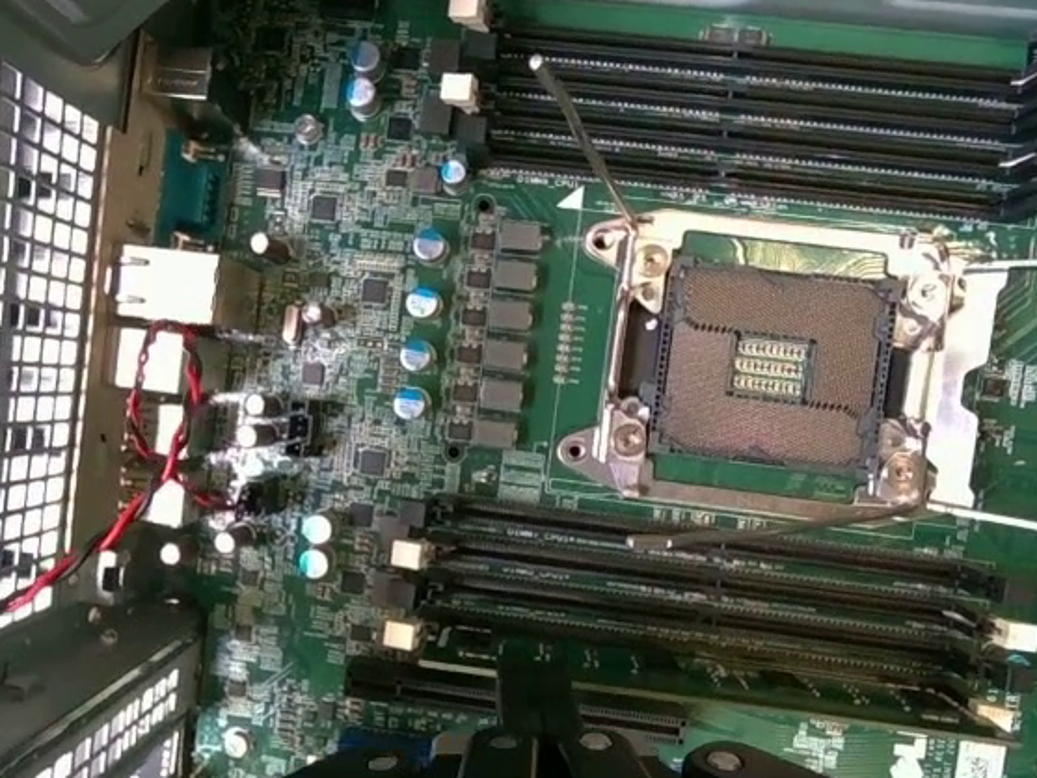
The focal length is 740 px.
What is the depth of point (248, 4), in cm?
20.0
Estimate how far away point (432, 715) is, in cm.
20.1
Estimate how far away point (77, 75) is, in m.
0.154
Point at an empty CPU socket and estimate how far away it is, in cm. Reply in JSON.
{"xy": [769, 365], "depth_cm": 19.1}
